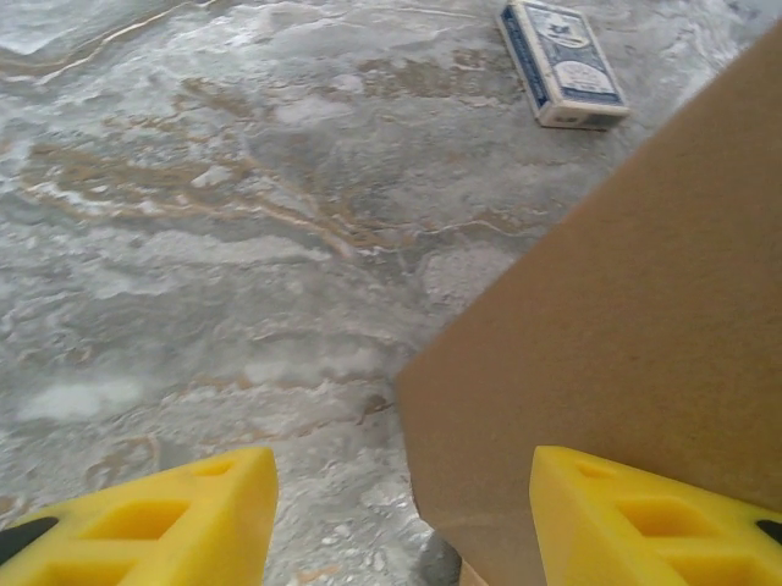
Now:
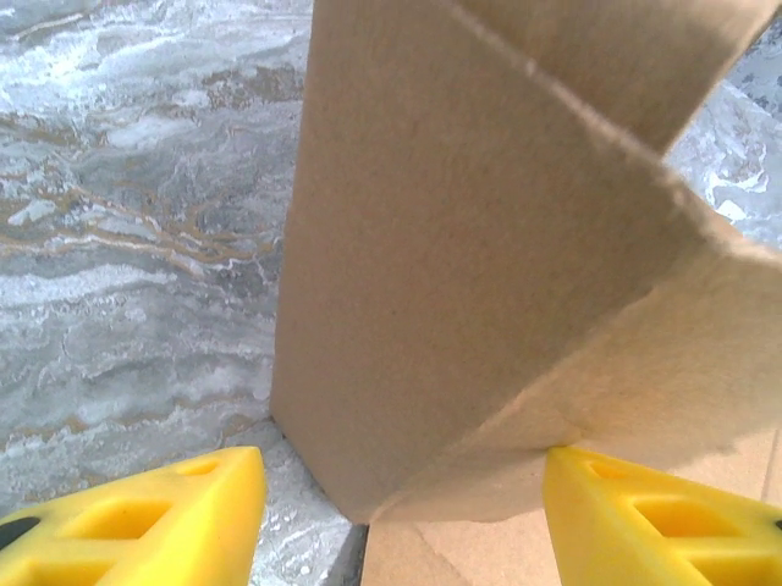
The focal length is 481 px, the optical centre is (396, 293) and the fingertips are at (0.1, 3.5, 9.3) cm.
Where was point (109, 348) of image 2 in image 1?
[271, 315]
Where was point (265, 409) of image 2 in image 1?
[399, 394]
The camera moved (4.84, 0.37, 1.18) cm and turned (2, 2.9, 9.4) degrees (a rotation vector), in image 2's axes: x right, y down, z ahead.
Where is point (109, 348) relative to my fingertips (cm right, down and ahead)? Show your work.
Match in image 1: (271, 315)
Lens distortion: small
Without the rotation = (271, 315) rotated by (-2, -2.9, -9.4) degrees = (251, 355)
Disparity in x = 251 - 109 = 142 px
Pixels from centre = 251 - 396 = -145 px
Depth = (focal length * move right - pixels from centre * move ahead) / disparity = (481 * 4.84 - (-145) * 1.18) / 142 = (2328.04 - (-171.1)) / 142 = 2499.14 / 142 = 17.6 cm
Right of the camera = (x - centre x) * depth / focal length = (109 - 396) * 17.6 / 481 = -10.5 cm
Down from the camera = (y - centre y) * depth / focal length = (348 - 293) * 17.6 / 481 = 2.0 cm
From the fingertips = (right, down, depth) - fingertips = (-10.5, 2.0, 17.6) - (0.1, 3.5, 9.3) = (-10.6, -1.5, 8.3) cm
Would the fingertips close on that exact spot? no
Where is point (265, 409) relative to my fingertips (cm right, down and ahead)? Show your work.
Match in image 1: (399, 394)
Lens distortion: small
Without the rotation = (399, 394) rotated by (-2, -2.9, -9.4) degrees = (393, 412)
Disparity in x = 393 - 265 = 128 px
Pixels from centre = 393 - 396 = -3 px
Depth = (focal length * move right - pixels from centre * move ahead) / disparity = (481 * 4.84 - (-3) * 1.18) / 128 = (2328.04 - (-3.54)) / 128 = 2331.58 / 128 = 18.2 cm
Right of the camera = (x - centre x) * depth / focal length = (265 - 396) * 18.2 / 481 = -5.0 cm
Down from the camera = (y - centre y) * depth / focal length = (409 - 293) * 18.2 / 481 = 4.4 cm
From the fingertips = (right, down, depth) - fingertips = (-5.0, 4.4, 18.2) - (0.1, 3.5, 9.3) = (-5.1, 0.9, 8.9) cm
Would the fingertips close on that exact spot? no
